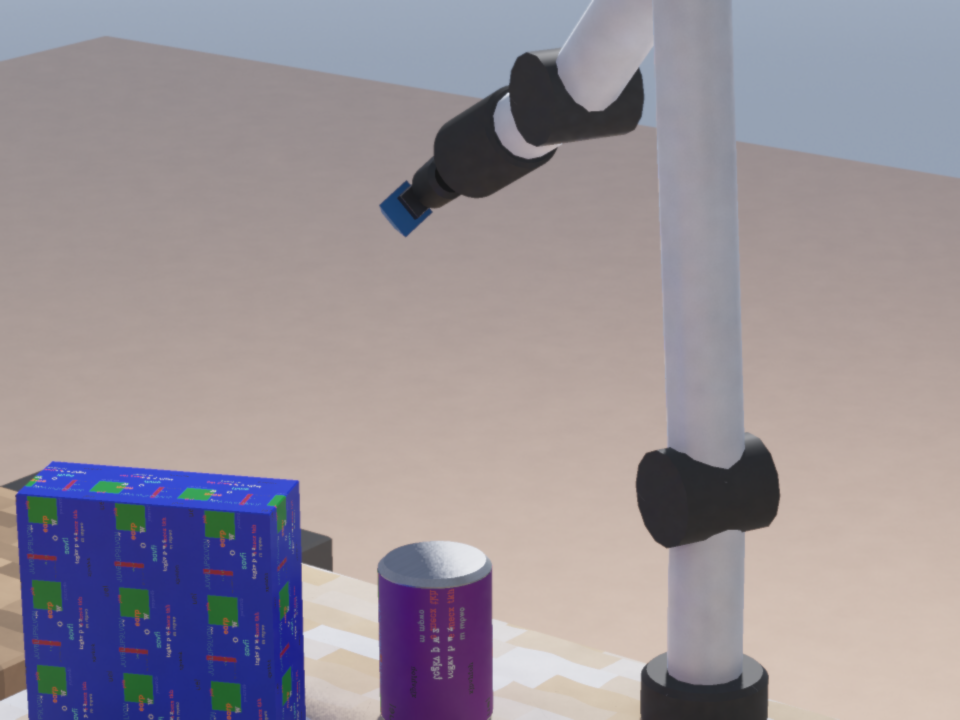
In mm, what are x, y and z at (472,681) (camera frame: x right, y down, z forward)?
(-5, 206, 1968)

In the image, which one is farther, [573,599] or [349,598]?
[573,599]

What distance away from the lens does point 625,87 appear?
203.9 centimetres

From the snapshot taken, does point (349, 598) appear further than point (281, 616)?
Yes

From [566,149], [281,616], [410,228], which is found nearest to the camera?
[281,616]

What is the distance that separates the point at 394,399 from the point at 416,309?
521 mm

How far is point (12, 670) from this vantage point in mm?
2913

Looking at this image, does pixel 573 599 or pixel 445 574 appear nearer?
pixel 445 574

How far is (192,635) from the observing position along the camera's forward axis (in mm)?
1828

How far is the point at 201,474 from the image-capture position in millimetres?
1857

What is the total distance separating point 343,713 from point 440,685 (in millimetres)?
86

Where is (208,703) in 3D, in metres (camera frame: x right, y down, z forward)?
(-0.163, 0.206, 1.840)

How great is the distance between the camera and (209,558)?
181.0 centimetres

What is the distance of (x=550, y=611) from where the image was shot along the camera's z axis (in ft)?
14.145

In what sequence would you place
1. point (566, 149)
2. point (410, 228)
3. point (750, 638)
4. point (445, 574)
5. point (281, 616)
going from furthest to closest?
point (566, 149) → point (750, 638) → point (410, 228) → point (445, 574) → point (281, 616)

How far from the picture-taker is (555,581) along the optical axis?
4418 millimetres

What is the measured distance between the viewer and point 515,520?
4652mm

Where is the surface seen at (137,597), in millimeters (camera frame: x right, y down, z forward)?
(-204, 142, 1829)

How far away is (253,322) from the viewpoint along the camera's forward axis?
18.461ft

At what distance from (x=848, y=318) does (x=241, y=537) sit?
390.9 cm

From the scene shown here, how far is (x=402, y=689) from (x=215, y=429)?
3120 mm

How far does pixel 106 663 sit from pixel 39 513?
0.331 ft

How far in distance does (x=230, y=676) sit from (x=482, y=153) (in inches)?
18.18
